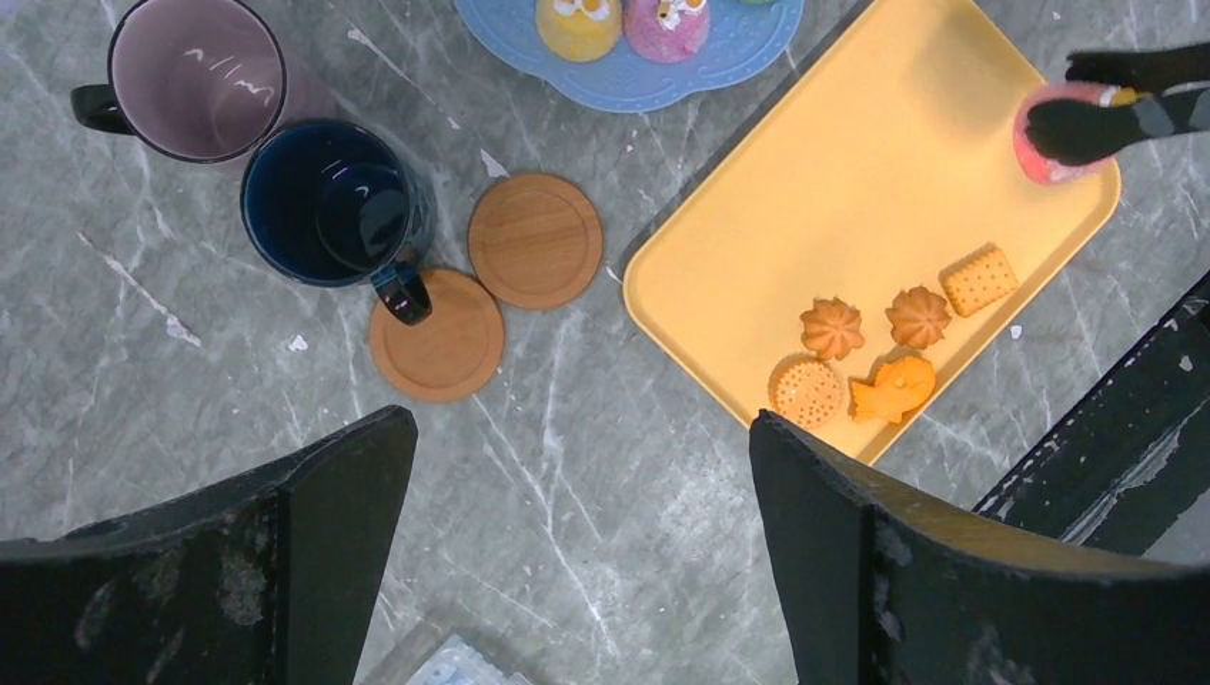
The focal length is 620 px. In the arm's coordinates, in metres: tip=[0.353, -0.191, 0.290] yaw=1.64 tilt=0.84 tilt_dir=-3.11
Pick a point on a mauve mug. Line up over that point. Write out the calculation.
Mauve mug: at (207, 84)
Where the gripper would land: (576, 353)
Offset right in the image ~ -0.226 m
Offset up in the image ~ 0.163 m
Image right, in the arm's axes = (cos(yaw), sin(yaw)) = (cos(1.64), sin(1.64)) = (-0.069, 0.998)
Image up, in the arm's axes = (-sin(yaw), cos(yaw)) = (-0.998, -0.069)
Move = offset right * image right + offset up * image up = -0.226 * (-0.069, 0.998) + 0.163 * (-0.998, -0.069) = (-0.147, -0.237) m
Target = tip + move = (0.353, -0.191) + (-0.147, -0.237) = (0.206, -0.428) m
Length of the move = sqrt((-0.147)**2 + (-0.237)**2) = 0.279 m
Lined up to begin with (within 0.02 m)? 0.279 >= 0.02, so no
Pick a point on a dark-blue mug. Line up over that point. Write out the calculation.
Dark-blue mug: at (334, 200)
Where the gripper would land: (576, 353)
Offset right in the image ~ -0.160 m
Offset up in the image ~ 0.099 m
Image right, in the arm's axes = (cos(yaw), sin(yaw)) = (cos(1.64), sin(1.64)) = (-0.069, 0.998)
Image up, in the arm's axes = (-sin(yaw), cos(yaw)) = (-0.998, -0.069)
Move = offset right * image right + offset up * image up = -0.160 * (-0.069, 0.998) + 0.099 * (-0.998, -0.069) = (-0.088, -0.167) m
Target = tip + move = (0.353, -0.191) + (-0.088, -0.167) = (0.265, -0.358) m
Length of the move = sqrt((-0.088)**2 + (-0.167)**2) = 0.189 m
Lined up to begin with (within 0.02 m)? 0.189 >= 0.02, so no
